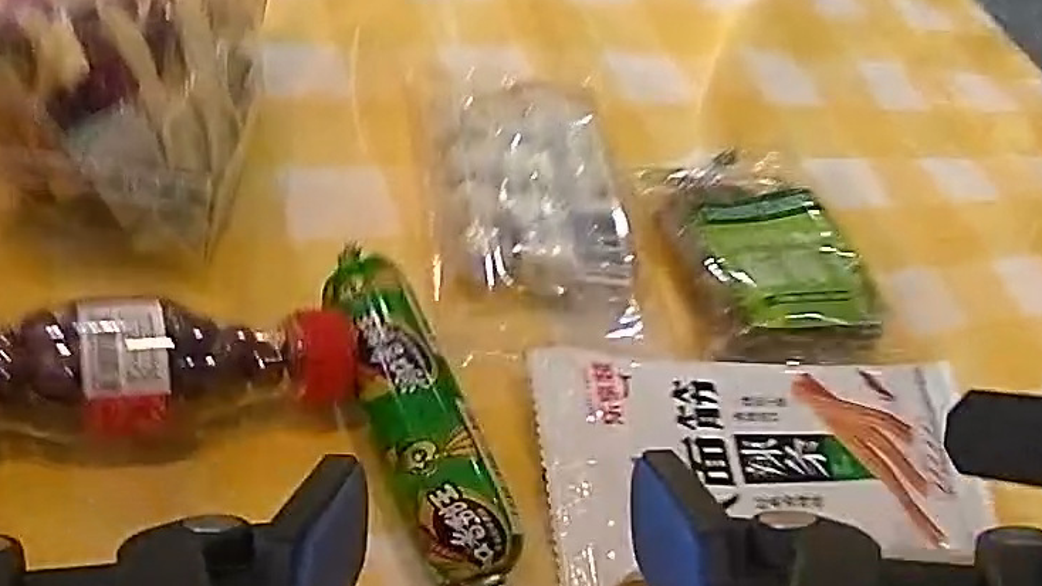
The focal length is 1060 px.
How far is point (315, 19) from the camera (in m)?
0.34
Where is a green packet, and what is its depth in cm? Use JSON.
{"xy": [771, 256], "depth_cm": 29.6}
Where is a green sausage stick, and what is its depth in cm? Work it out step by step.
Pixel: (430, 434)
Edge pixels: (374, 446), (467, 403)
Size in the image = √((467 - 374)² + (446 - 403)²) = 102 px
True size ≈ 2.2 cm
Distance = focal length × true size / size in the image = 1060 × 2.2 / 102 = 22.9 cm
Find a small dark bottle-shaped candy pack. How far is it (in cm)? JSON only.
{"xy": [100, 363], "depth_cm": 20.2}
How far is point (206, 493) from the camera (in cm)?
21.9
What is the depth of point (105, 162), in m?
0.23
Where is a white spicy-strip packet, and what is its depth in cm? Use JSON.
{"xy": [764, 456], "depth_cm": 25.6}
